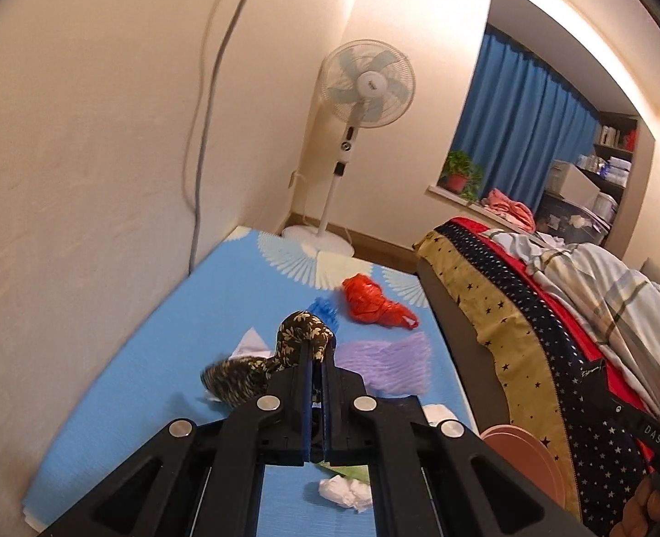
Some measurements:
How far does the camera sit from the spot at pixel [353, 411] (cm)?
7.5 centimeters

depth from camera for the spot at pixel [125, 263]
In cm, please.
24.1 centimeters

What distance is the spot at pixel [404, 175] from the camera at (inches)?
60.6 inches

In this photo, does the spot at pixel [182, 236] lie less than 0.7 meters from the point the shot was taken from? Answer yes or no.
yes

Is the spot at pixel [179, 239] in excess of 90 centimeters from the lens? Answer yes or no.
no

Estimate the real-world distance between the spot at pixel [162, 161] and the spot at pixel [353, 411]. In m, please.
0.308 meters

